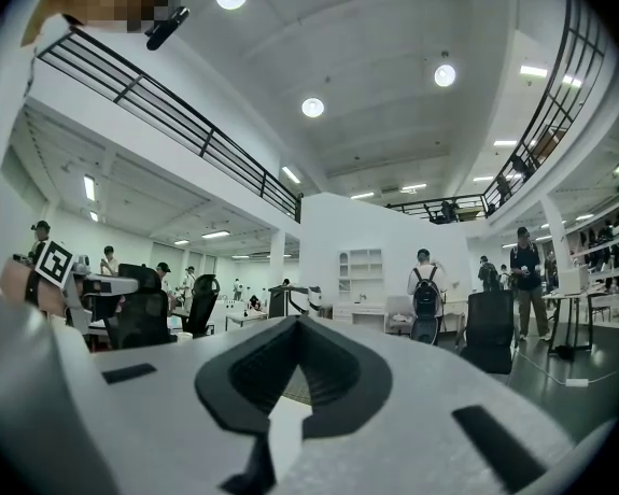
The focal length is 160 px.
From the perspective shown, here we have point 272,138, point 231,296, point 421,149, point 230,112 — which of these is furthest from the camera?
point 231,296

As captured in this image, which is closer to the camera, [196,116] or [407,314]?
[196,116]

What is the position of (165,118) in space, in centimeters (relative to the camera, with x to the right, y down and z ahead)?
(-218.3, -194.5, 146.5)

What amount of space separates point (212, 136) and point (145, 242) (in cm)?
545.0

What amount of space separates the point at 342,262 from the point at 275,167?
3.193m

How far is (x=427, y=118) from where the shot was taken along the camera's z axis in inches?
137.68

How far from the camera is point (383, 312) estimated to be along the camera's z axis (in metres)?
2.771

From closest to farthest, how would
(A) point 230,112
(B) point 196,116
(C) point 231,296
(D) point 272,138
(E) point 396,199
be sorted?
(B) point 196,116 < (A) point 230,112 < (D) point 272,138 < (C) point 231,296 < (E) point 396,199

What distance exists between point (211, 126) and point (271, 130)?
1.934 m

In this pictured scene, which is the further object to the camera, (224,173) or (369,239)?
(369,239)

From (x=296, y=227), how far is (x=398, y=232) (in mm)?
2545

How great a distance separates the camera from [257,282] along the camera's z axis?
6.456 m

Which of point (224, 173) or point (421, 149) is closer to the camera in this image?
point (224, 173)

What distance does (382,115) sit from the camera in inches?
149.82

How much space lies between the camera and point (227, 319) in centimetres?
267.6

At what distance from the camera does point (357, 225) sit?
3784 millimetres

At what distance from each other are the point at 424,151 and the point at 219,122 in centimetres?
667.7

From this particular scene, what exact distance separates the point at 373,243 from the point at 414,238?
3.062ft

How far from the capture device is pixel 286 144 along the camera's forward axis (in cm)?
420.3

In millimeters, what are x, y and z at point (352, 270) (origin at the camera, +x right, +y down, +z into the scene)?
(950, 514, 3526)

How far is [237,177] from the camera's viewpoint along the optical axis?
2.898 meters

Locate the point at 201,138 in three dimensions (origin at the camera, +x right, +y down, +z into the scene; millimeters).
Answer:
(-1784, -1816, 2016)

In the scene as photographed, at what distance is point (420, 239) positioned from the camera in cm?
318.0
